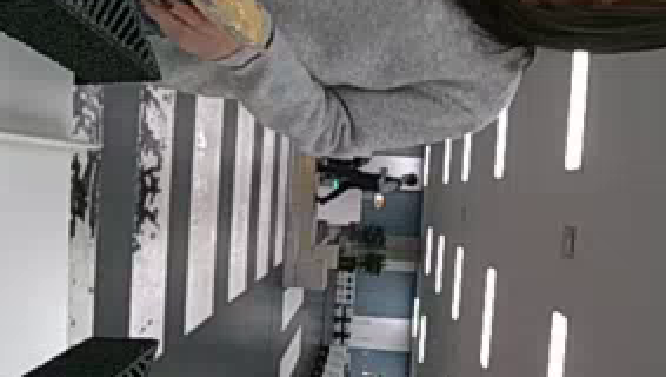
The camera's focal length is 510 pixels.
Question: From the camera, how far is pixel (121, 319) (feet)?
Answer: 7.7 feet.

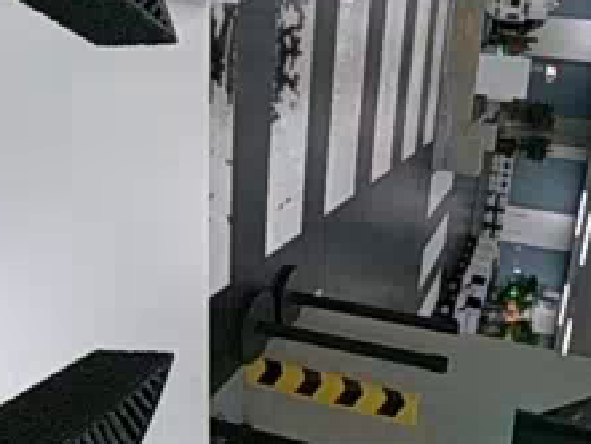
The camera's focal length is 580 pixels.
Question: From the camera, how far is pixel (279, 92) (feet)?
Answer: 8.4 feet.

